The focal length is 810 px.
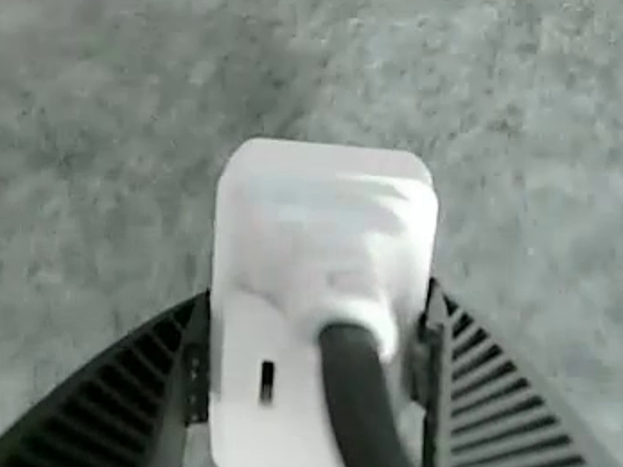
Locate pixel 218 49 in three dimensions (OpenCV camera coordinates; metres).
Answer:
(-0.022, -0.043, 0.187)

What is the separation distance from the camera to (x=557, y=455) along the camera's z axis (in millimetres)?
94

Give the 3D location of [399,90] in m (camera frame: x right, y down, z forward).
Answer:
(0.019, -0.031, 0.175)

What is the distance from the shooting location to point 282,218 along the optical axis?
0.396 ft

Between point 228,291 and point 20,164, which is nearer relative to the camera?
point 228,291

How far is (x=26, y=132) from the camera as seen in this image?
0.20 meters

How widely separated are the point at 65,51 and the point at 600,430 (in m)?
0.15

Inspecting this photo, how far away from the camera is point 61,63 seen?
0.649ft

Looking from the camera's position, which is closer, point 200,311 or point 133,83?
point 200,311

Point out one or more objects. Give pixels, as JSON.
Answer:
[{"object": "white cord-end block", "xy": [325, 252]}]

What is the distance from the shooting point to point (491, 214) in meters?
0.17

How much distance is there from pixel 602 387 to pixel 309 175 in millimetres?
79

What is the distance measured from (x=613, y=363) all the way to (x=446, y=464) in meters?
0.08

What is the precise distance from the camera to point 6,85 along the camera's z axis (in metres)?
0.20

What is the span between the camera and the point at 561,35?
16.6cm

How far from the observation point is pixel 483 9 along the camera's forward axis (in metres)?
0.17

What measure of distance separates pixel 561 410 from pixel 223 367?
0.05m

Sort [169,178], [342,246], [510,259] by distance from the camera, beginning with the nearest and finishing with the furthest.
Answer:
1. [342,246]
2. [510,259]
3. [169,178]
